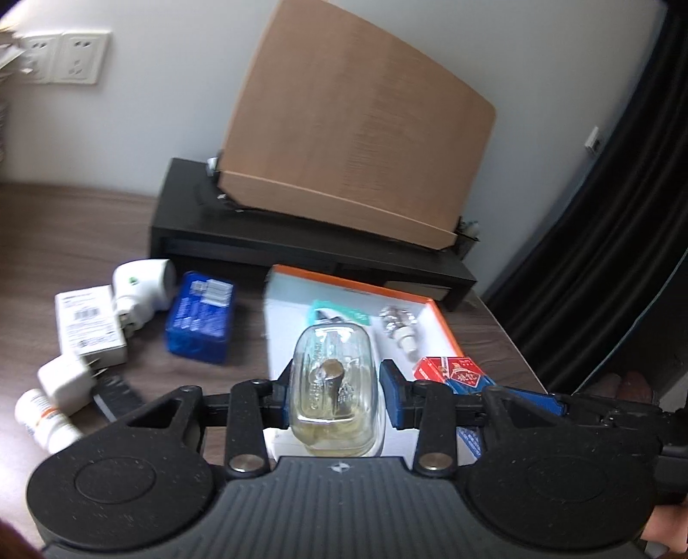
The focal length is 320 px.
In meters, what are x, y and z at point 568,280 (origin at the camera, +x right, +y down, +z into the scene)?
(0.643, -0.038, 0.745)

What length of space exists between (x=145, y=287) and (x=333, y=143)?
0.904 feet

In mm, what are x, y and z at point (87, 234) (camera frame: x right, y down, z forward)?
(-329, -77, 312)

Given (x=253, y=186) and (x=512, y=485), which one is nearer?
(x=512, y=485)

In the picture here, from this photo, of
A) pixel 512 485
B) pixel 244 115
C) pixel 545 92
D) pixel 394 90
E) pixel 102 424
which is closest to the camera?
pixel 512 485

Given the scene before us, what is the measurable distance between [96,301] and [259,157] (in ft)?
0.78

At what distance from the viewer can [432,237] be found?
49.6cm

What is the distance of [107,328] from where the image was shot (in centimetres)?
21.9

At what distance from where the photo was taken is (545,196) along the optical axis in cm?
76.9

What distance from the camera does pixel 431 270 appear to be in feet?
1.53

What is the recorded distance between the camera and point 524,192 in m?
0.73

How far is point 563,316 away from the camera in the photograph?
0.74 m

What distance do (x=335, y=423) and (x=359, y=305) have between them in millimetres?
311

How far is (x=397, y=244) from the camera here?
18.87 inches

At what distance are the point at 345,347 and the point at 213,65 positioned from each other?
446 millimetres

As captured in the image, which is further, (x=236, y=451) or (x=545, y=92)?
(x=545, y=92)

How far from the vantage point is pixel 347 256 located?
1.266 feet

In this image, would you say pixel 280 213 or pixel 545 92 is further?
pixel 545 92

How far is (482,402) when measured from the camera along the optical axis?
9.1 cm

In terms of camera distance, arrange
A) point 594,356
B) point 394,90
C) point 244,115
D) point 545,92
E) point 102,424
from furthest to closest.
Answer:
point 594,356
point 545,92
point 394,90
point 244,115
point 102,424

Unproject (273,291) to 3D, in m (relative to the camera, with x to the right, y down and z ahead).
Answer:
(-0.081, -0.003, 0.372)

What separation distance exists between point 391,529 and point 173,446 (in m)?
0.05

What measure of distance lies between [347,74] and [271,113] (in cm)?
10.9
